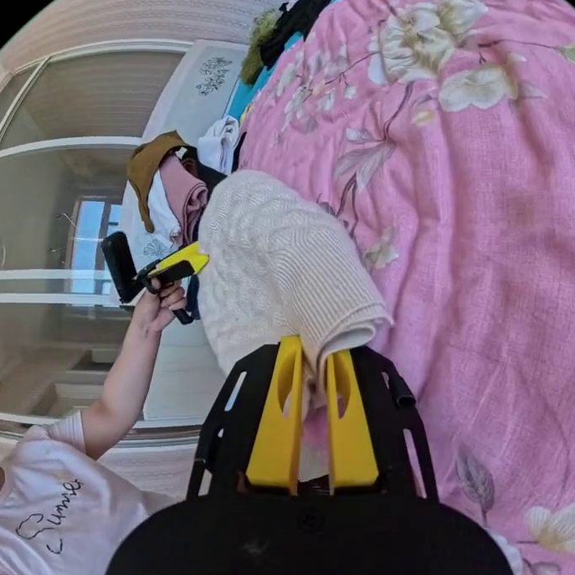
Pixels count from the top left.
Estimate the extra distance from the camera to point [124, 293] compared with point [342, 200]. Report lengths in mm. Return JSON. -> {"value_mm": 141}
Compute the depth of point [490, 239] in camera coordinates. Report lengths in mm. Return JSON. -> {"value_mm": 75}
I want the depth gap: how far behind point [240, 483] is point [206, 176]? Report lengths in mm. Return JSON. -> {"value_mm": 512}
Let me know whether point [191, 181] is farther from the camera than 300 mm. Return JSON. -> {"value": true}
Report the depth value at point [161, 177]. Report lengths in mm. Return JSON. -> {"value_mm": 537}
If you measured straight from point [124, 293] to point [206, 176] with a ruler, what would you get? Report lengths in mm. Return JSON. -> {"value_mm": 380}
